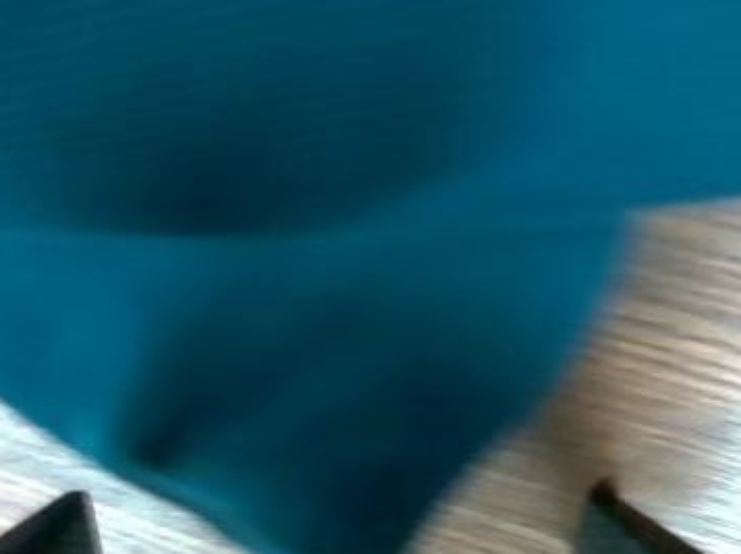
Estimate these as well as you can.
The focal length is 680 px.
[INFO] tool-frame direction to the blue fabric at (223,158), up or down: Up
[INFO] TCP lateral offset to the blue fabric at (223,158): Left by 0.02 meters
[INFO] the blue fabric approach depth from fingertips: 0.02 meters
